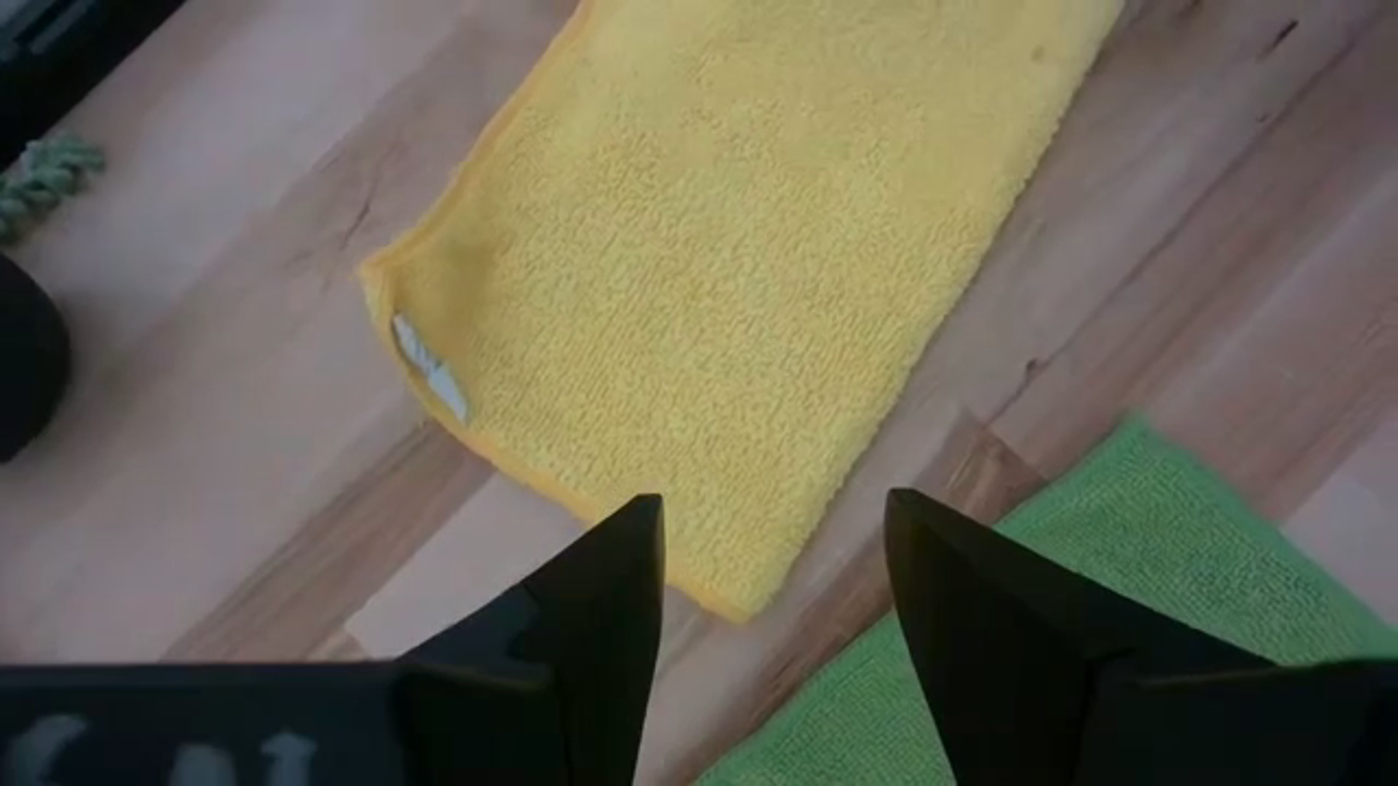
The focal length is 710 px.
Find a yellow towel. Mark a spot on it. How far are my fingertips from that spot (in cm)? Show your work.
Where the fingertips would meet: pixel (771, 524), depth ≈ 11.0 cm
Yellow towel: pixel (671, 282), depth ≈ 22.5 cm
Forward = object depth - fingertip depth = 22.5 - 11.0 = 11.5 cm
Right of the fingertips ≈ -2.1 cm
Down from the fingertips ≈ -5.7 cm
Distance = sqrt(forward^2 + right^2 + down^2) = sqrt(11.5^2 + (-2.1)^2 + (-5.7)^2) = 13.0 cm
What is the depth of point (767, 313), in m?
0.22
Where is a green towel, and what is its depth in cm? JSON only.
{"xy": [1143, 522], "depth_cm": 19.7}
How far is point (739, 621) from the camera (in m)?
0.21
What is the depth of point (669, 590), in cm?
21.4
